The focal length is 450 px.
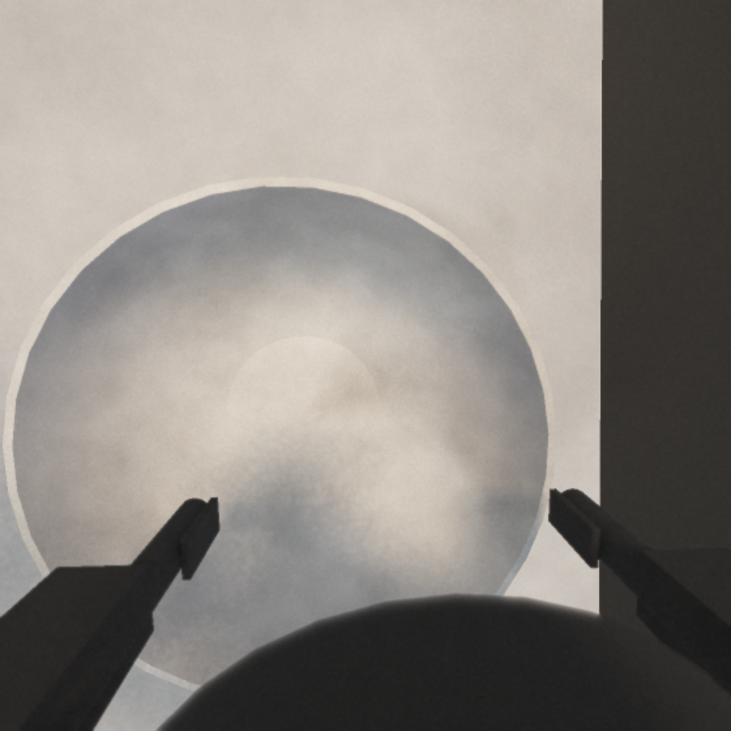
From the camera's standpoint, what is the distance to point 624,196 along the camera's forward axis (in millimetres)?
235

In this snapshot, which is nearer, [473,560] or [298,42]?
[473,560]

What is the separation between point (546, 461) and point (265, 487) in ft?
0.463

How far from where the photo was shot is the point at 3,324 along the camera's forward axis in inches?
8.66

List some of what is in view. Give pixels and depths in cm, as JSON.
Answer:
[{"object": "bowl", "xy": [281, 411], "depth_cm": 23.3}]

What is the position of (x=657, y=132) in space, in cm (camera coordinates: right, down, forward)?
(15.2, -12.1, 23.2)

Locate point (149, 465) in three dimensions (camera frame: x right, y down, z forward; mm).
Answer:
(-101, 46, 208)

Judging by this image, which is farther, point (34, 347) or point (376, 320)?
point (376, 320)

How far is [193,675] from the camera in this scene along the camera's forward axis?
17.1 centimetres

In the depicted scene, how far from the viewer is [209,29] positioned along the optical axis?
20.9cm

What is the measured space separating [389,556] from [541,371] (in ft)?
0.389

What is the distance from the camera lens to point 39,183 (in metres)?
0.213

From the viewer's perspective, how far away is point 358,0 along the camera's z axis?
0.212m

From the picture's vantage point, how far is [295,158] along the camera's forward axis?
220mm

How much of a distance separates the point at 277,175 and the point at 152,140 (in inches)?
2.39

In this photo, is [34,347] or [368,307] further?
[368,307]

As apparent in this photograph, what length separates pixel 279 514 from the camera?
0.234m

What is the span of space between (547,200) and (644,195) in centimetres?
5.3
